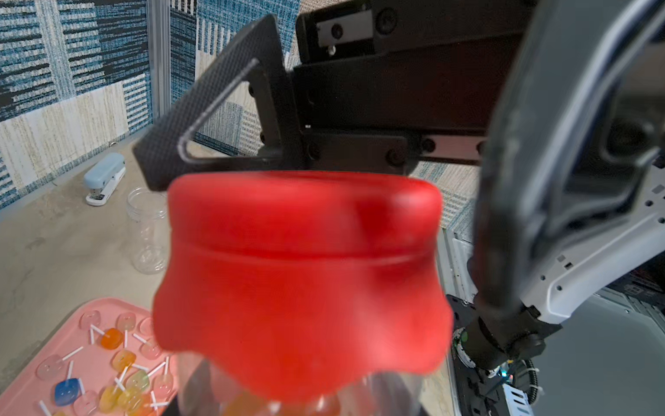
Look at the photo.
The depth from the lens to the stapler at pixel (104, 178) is 43.9 cm.
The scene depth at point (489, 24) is 8.5 cm.
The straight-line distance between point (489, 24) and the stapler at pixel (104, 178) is 54.9 cm.
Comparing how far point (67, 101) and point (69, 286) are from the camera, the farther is point (67, 101).
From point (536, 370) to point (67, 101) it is 88.4 cm.
